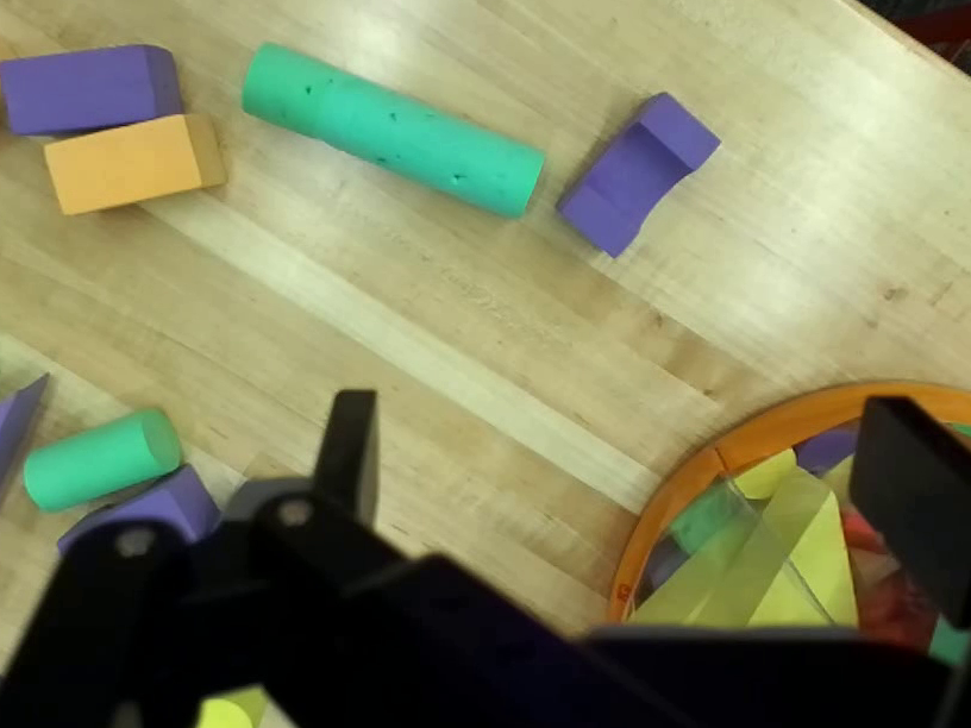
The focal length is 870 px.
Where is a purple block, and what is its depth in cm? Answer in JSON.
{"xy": [95, 89], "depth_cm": 44.2}
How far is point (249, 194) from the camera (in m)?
0.48
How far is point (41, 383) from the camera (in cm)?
49.2
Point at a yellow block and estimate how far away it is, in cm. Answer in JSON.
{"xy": [143, 161], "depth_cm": 44.8}
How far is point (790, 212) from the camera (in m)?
0.47
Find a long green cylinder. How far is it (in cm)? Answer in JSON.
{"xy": [301, 95], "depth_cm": 44.2}
